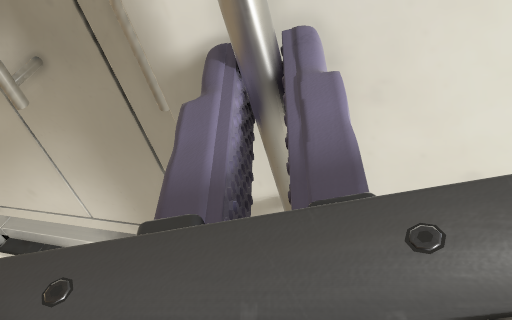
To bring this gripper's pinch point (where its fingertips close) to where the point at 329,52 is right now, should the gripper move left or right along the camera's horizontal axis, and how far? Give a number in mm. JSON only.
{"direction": "right", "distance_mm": 22}

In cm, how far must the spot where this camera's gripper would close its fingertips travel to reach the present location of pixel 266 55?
2.5

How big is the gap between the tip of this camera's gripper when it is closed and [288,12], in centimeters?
2.4

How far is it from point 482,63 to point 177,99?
0.395 ft

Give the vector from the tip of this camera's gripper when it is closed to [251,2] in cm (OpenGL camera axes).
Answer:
(-0.5, 0.8, 3.4)

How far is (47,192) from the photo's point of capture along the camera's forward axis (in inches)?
22.72

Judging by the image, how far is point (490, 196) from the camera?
0.201 feet

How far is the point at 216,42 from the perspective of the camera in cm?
18.0

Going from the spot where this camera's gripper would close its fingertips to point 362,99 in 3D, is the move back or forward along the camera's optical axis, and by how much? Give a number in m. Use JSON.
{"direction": "forward", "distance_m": 0.026}

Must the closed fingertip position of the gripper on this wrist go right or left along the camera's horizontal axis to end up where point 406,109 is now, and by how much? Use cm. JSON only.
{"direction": "right", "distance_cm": 5.1}

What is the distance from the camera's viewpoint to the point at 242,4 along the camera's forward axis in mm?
115

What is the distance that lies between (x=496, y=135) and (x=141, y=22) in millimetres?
137

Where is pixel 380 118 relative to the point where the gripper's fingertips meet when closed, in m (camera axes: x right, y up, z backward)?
(0.043, -0.015, -0.029)

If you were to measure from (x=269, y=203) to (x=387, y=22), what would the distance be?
114mm

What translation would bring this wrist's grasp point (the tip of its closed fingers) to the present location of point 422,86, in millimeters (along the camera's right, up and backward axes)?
(53, -5, -14)

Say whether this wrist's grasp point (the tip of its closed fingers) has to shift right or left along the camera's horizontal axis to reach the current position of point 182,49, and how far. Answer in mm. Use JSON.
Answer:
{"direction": "left", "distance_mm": 32}

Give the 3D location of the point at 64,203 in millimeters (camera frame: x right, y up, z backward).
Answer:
(-232, -53, -582)

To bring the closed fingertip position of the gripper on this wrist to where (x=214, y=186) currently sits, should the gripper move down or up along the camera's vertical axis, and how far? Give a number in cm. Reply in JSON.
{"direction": "down", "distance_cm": 3.5}

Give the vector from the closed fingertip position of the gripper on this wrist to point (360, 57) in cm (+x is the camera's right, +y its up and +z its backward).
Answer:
(3.2, 0.5, -1.4)

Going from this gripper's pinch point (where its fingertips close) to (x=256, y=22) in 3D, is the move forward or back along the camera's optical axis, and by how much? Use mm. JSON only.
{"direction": "back", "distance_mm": 31}
